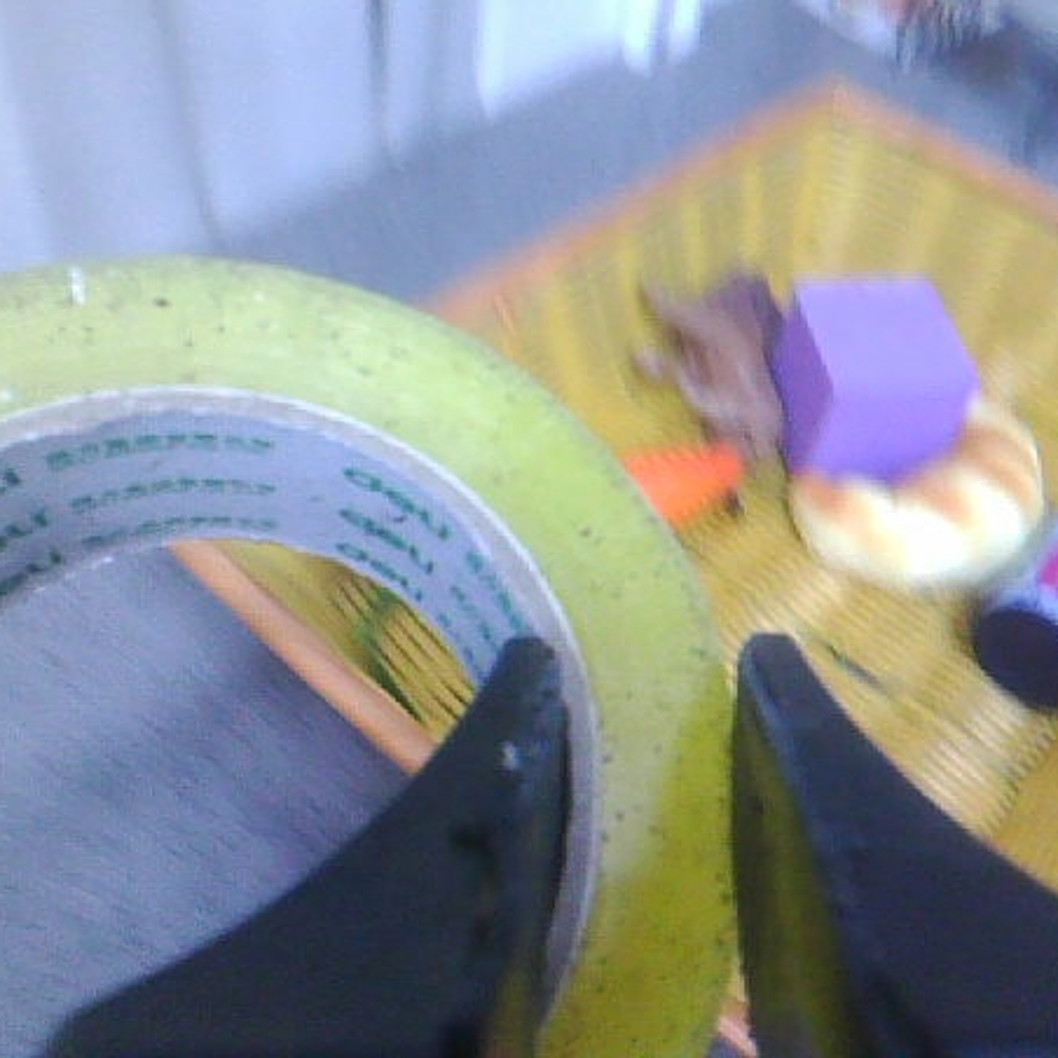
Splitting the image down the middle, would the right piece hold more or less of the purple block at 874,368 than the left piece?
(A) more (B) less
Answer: A
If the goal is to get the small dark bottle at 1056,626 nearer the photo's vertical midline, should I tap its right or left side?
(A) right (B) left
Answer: A
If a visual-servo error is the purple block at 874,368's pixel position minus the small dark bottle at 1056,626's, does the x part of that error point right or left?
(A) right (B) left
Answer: B
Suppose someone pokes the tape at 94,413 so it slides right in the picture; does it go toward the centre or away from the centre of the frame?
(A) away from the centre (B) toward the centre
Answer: B
